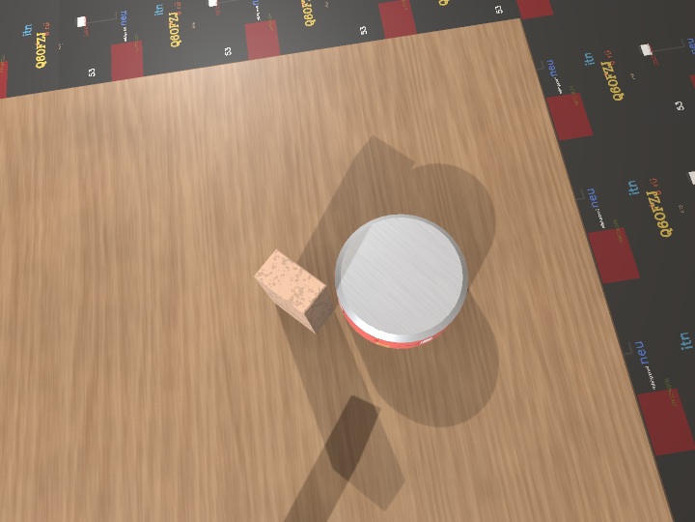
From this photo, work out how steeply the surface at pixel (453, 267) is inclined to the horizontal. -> about 0°
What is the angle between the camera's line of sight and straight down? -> about 17°
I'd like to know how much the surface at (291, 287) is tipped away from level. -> about 0°
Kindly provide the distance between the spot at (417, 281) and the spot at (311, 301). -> about 74 mm
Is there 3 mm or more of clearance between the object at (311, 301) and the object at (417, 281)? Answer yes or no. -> yes
